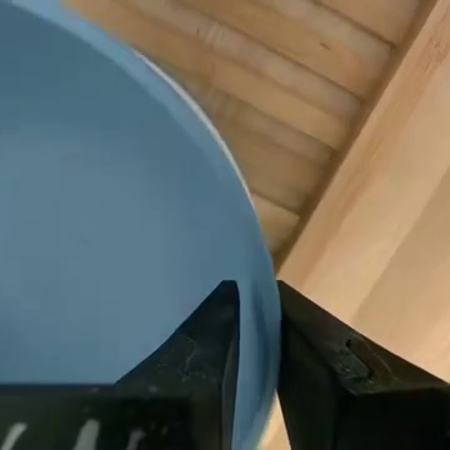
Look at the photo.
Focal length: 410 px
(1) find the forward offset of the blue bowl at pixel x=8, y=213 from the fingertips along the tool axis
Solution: 4.1 centimetres
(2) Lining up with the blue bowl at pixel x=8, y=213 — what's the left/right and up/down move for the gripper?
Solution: left: 8.7 centimetres, up: 1.1 centimetres
